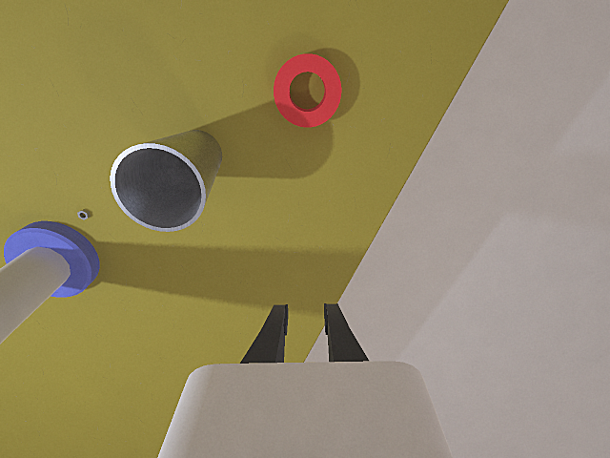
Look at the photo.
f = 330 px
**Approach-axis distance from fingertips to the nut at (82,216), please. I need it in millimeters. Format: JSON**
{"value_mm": 180}

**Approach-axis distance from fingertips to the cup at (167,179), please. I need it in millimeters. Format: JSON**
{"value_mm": 144}

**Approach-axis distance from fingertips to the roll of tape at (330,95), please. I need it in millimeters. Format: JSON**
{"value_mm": 168}

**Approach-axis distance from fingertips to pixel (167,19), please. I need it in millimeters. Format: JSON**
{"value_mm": 184}

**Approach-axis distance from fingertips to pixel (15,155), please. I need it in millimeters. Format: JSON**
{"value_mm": 181}

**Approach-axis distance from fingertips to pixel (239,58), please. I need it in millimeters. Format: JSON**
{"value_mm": 185}

